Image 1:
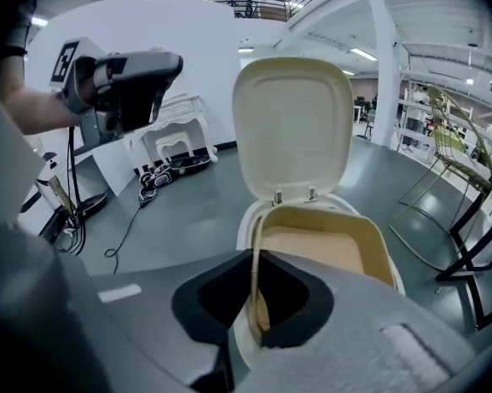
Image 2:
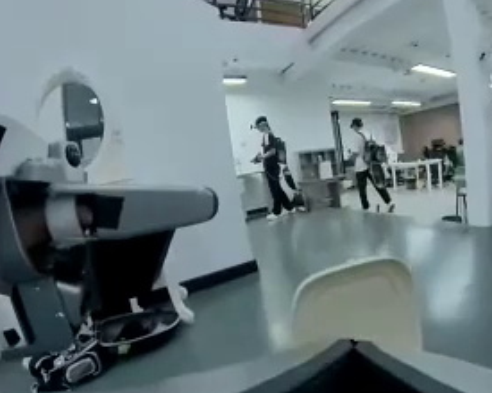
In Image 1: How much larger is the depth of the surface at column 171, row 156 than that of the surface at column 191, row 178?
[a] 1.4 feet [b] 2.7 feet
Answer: a
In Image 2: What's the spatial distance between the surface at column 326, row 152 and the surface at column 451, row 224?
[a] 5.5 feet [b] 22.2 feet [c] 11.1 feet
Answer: c
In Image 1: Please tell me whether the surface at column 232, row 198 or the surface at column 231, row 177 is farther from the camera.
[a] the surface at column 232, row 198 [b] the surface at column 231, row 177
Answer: b
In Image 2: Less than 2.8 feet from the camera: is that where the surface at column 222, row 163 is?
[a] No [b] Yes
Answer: a
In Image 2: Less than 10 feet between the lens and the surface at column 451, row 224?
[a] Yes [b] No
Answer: a
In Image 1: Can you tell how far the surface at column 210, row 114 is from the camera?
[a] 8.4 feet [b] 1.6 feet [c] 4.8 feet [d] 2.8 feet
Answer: c
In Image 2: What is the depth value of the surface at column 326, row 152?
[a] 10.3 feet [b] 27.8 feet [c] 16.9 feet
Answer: c
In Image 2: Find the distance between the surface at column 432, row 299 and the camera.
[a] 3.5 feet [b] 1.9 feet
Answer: a
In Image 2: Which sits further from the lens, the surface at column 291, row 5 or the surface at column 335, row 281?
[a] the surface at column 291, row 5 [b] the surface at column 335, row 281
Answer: a
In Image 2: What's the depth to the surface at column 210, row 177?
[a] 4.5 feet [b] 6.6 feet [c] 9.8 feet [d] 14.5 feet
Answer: b
